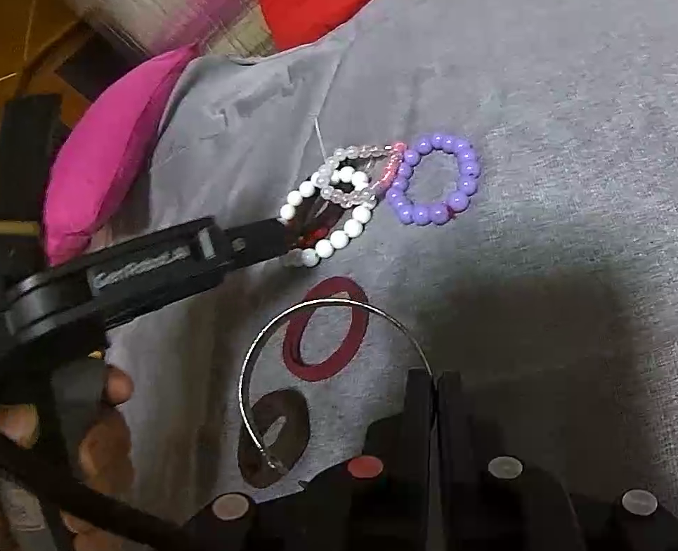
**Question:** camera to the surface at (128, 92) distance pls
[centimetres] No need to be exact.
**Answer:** About 62 centimetres from the camera.

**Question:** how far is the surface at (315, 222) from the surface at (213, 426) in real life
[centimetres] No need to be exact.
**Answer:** Estimated: 14 centimetres.

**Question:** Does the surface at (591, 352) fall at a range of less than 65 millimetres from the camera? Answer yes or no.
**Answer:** no

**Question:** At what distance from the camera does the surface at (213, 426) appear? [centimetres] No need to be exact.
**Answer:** Around 25 centimetres.

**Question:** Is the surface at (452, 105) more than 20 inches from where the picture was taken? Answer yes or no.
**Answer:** no

